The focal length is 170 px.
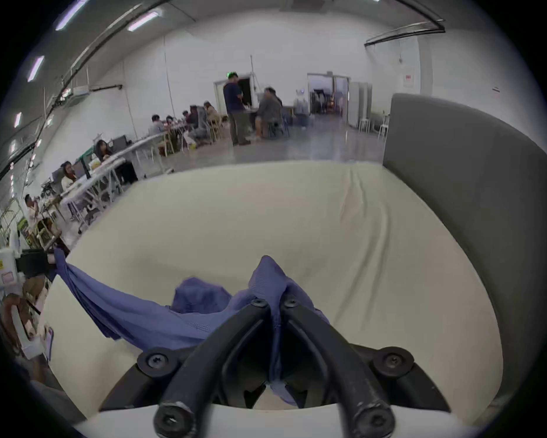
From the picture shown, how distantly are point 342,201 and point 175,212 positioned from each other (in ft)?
2.321

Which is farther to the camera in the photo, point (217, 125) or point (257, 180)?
point (217, 125)

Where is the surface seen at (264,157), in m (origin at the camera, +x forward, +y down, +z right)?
(2.680, -1.027, -0.151)

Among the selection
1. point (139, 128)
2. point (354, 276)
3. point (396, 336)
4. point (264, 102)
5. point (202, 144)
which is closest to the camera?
point (396, 336)

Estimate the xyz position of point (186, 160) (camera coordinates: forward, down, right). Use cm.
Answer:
(312.3, -124.7, -185.1)

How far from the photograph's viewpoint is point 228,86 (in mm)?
2581

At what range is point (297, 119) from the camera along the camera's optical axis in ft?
16.225

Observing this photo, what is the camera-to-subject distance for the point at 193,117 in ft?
11.410

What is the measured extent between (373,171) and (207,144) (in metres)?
4.430

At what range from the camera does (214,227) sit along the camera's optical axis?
55.7 centimetres

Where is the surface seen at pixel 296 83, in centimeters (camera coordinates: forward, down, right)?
(481.2, -502.4, 83.2)

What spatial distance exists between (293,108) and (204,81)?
143.08 inches

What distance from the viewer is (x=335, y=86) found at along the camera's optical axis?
5.035m

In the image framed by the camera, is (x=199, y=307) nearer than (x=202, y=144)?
Yes

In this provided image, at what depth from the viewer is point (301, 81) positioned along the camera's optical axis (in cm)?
476.0

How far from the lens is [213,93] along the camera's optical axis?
4.993 m

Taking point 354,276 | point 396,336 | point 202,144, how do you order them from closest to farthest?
point 396,336
point 354,276
point 202,144

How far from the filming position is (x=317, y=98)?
548.8cm

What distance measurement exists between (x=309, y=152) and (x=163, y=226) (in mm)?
2747

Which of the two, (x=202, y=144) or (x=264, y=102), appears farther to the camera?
(x=202, y=144)

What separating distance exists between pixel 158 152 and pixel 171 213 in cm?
234.6

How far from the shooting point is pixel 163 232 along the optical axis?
0.553 m

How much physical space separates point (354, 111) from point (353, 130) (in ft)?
2.827
